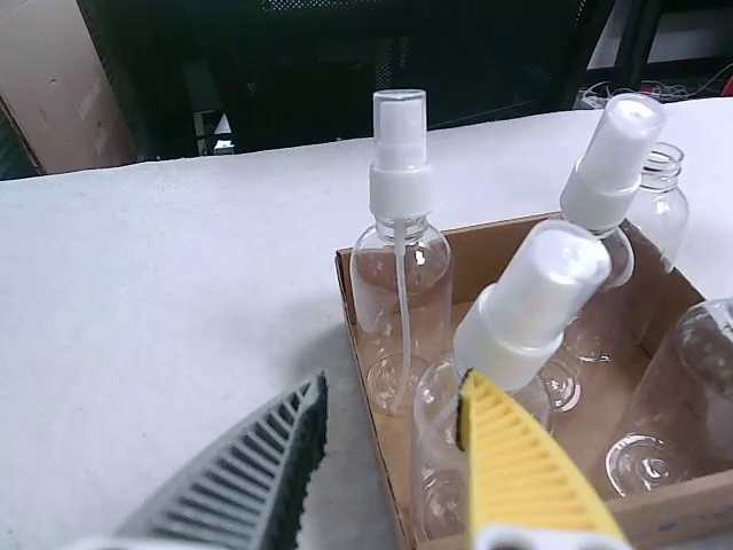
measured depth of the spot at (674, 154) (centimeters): 20
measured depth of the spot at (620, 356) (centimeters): 28
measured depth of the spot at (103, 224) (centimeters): 41
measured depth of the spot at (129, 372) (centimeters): 30
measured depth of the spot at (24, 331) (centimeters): 32
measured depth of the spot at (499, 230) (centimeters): 28
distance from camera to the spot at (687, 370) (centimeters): 17
